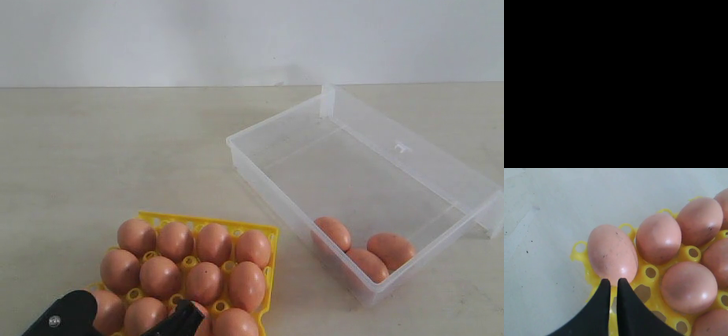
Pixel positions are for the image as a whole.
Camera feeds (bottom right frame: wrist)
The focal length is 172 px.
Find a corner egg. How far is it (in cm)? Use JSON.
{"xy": [613, 253], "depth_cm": 14.4}
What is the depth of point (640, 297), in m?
0.155
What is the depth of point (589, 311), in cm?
7.7
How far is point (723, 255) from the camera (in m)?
0.152
